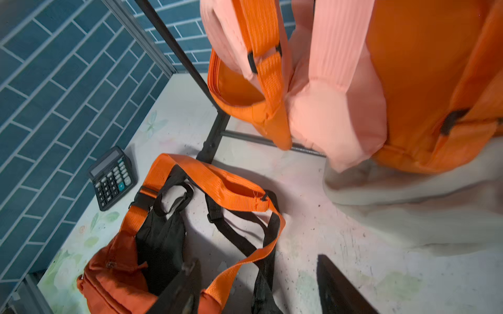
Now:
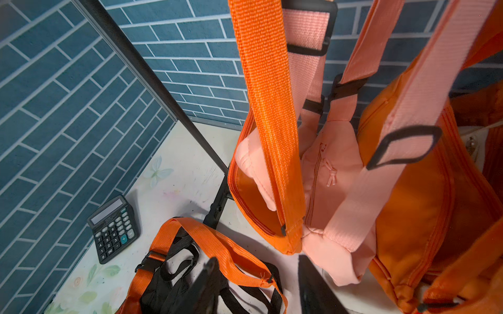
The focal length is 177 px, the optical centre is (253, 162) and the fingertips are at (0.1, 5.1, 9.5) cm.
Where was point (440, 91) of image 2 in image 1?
out of view
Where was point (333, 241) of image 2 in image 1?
[321, 80]
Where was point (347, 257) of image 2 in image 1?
[341, 103]
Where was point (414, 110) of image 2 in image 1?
out of view
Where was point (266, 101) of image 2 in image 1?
out of view
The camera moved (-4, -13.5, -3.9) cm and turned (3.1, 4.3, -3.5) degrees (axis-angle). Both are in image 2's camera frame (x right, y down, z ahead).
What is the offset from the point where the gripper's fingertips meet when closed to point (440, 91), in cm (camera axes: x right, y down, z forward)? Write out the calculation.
In image 1: out of view, so can't triangulate
Estimated depth ≈ 9.4 cm
Right of the camera ≈ 9.9 cm
Down from the camera ≈ -3.6 cm
Offset = (right, down, depth) - fingertips = (9.9, -3.6, 9.4) - (0.1, 5.1, 9.5) = (9.8, -8.7, -0.1) cm
If I closed now, would that point be between the fingertips? no
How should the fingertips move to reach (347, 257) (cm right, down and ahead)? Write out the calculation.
In image 1: (341, 103)
Lens distortion: small
Corrected for the turn = (341, 103) rotated by (-3.1, -4.3, 3.5) degrees = (327, 120)
Disparity in y = 120 - 257 = -137 px
Pixels from centre = 120 - 162 = -42 px
Depth = (focal length · move down - pixels from centre · move ahead) / disparity = (177 · (-13.5) - (-42) · (-3.9)) / (-137) = (-2389.5 - 163.8) / (-137) = -2553.3 / (-137) = 18.6 cm
Right of the camera ≈ 9.9 cm
Down from the camera ≈ 9.4 cm
Offset = (right, down, depth) - fingertips = (9.9, 9.4, 18.6) - (0.1, 5.1, 9.5) = (9.8, 4.3, 9.1) cm
If I closed now, would that point be between the fingertips? no
